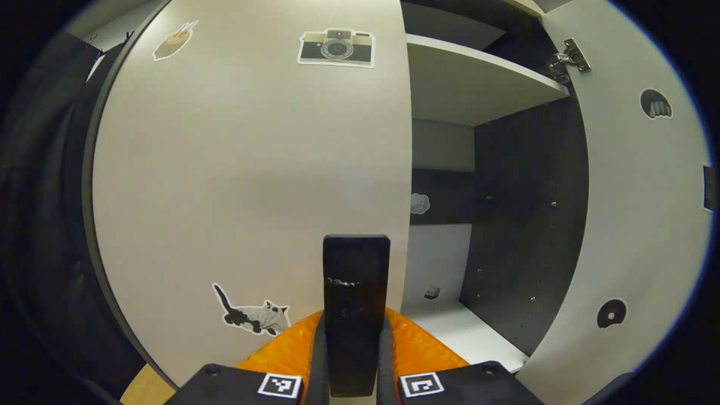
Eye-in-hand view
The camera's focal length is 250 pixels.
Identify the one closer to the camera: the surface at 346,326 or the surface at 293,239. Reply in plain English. The surface at 346,326 is in front.
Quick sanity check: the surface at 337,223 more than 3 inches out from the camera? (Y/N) Y
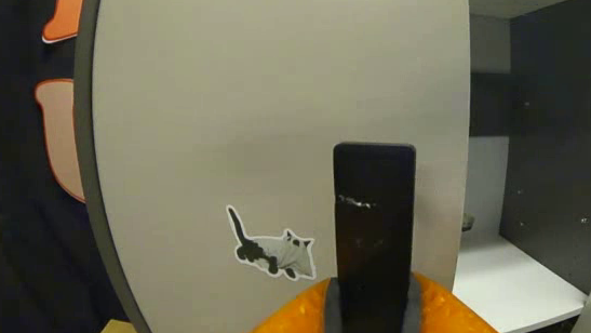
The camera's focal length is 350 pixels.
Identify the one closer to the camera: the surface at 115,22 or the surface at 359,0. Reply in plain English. The surface at 359,0 is in front.
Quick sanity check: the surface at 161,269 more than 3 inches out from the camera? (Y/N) Y
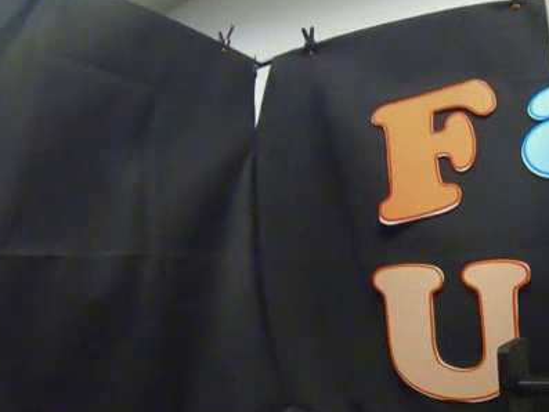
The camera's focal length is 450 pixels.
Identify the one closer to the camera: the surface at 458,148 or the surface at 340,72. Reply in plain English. The surface at 458,148 is in front.
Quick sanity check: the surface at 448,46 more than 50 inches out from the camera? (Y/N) N
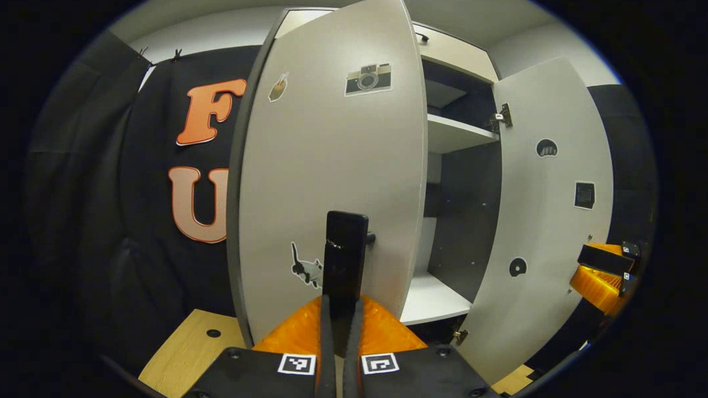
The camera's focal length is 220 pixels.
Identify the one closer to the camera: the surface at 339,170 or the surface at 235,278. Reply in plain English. The surface at 339,170 is in front.
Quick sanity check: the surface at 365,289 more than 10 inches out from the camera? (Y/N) N
